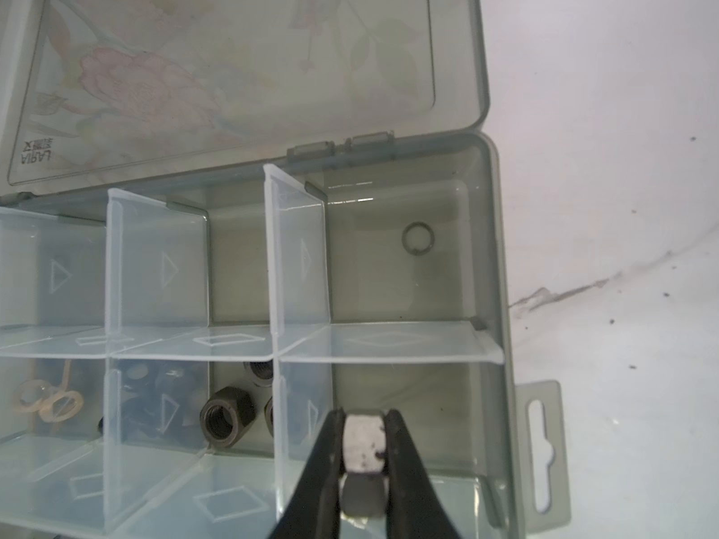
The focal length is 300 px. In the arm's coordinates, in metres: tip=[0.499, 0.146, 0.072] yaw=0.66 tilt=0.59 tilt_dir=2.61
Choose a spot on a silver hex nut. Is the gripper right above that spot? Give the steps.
Silver hex nut: at (363, 444)
Spot straight below the gripper: (358, 428)
Gap right in the picture ≈ 0.005 m
Gap up in the picture ≈ 0.001 m
Picture right, in the arm's axes = (cos(yaw), sin(yaw)) = (cos(0.66), sin(0.66)) = (0.790, 0.613)
Picture up, in the arm's axes = (-sin(yaw), cos(yaw)) = (-0.613, 0.790)
Move = gap right × picture right + gap up × picture up = 0.005 × (0.790, 0.613) + 0.001 × (-0.613, 0.790) = (0.003, 0.004) m
Target = tip + move = (0.499, 0.146) + (0.003, 0.004) = (0.502, 0.150) m
Length of the move = √(0.003² + 0.004²) = 0.005 m
Lined up (within 0.02 m)? 0.005 < 0.02, so yes
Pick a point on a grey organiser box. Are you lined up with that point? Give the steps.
Grey organiser box: at (500, 280)
Spot straight below the gripper: (358, 428)
Gap right in the picture ≈ 0.045 m
Gap up in the picture ≈ 0.043 m
Picture right, in the arm's axes = (cos(yaw), sin(yaw)) = (cos(0.66), sin(0.66)) = (0.790, 0.613)
Picture up, in the arm's axes = (-sin(yaw), cos(yaw)) = (-0.613, 0.790)
Move = gap right × picture right + gap up × picture up = 0.045 × (0.790, 0.613) + 0.043 × (-0.613, 0.790) = (0.009, 0.062) m
Target = tip + move = (0.499, 0.146) + (0.009, 0.062) = (0.508, 0.208) m
Length of the move = √(0.009² + 0.062²) = 0.063 m
Lined up (within 0.02 m)? 0.063 ≥ 0.02, so no
